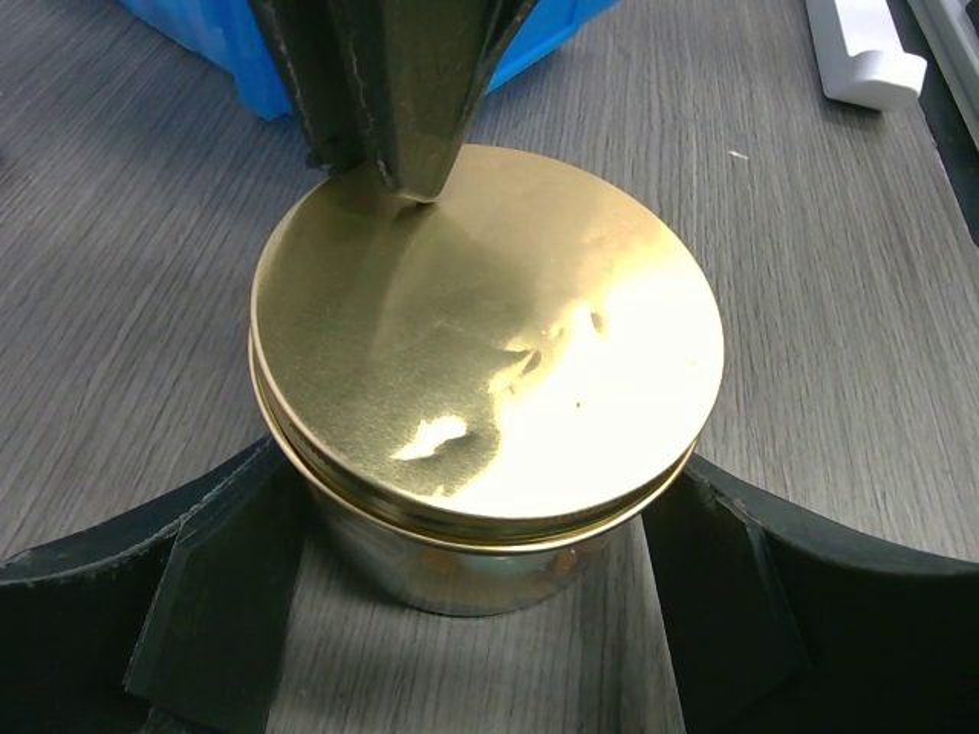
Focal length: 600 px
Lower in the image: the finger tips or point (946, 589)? In the image, point (946, 589) appears lower than the finger tips.
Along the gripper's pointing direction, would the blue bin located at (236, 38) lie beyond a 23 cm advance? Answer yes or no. no
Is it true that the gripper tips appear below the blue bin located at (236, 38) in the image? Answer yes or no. Yes.
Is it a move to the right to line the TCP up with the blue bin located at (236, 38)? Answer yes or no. no
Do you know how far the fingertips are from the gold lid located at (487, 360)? I'd put it at 5.7 cm.
